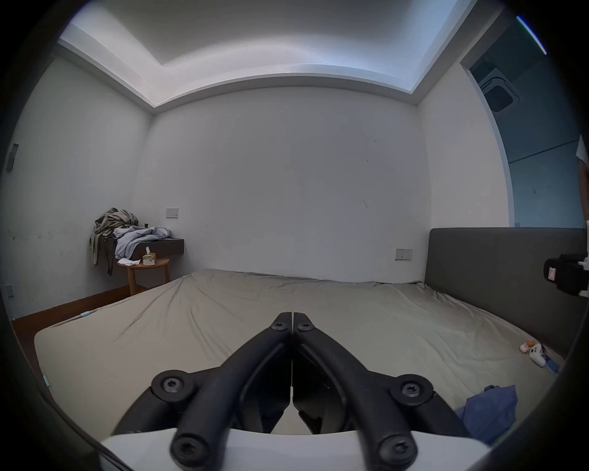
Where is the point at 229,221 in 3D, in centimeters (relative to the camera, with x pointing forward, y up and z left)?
(143.3, 12.9, 55.6)

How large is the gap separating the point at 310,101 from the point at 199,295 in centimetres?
185.1

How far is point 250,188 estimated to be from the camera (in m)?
1.412

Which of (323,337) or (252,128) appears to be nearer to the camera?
(323,337)

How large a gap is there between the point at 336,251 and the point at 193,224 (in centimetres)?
130.3

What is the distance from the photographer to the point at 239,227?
4.684 ft

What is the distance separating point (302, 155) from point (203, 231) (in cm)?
110.7

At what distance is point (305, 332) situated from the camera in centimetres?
8.1

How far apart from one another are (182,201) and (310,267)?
1362mm

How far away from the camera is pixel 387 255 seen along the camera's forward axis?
134.1 cm

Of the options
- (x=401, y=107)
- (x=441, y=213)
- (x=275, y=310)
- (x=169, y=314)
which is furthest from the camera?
(x=401, y=107)

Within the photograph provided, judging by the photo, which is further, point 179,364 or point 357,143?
point 357,143

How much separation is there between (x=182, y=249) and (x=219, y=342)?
128.5 centimetres

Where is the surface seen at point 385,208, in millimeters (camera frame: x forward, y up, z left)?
(1334, 240, -760)

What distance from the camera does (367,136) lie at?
1.327 m

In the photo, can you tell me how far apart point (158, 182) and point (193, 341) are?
181.0 cm

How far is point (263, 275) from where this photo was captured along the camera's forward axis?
1.404 m

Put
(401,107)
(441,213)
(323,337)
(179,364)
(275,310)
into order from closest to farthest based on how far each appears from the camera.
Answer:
(323,337) → (179,364) → (275,310) → (441,213) → (401,107)

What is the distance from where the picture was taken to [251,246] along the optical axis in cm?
142.4

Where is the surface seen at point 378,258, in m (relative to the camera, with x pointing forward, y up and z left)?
(1.349, -0.183, -0.696)

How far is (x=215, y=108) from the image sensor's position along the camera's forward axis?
4.664ft

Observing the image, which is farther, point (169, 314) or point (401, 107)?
point (401, 107)

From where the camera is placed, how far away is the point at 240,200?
1421mm
